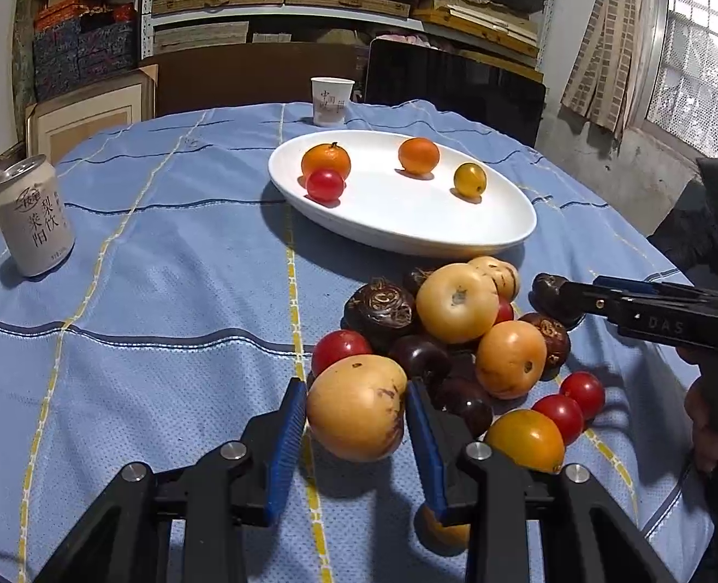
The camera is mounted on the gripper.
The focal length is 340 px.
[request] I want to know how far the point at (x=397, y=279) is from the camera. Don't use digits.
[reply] Twenty-three centimetres.
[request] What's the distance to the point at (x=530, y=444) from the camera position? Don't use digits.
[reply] Eleven centimetres.
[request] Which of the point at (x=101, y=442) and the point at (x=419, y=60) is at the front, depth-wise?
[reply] The point at (x=101, y=442).
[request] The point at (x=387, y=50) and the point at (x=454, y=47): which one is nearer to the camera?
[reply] The point at (x=387, y=50).
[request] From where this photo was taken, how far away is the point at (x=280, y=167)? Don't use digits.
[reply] Twenty-nine centimetres.
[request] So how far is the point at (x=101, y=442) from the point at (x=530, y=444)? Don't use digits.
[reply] Nineteen centimetres.
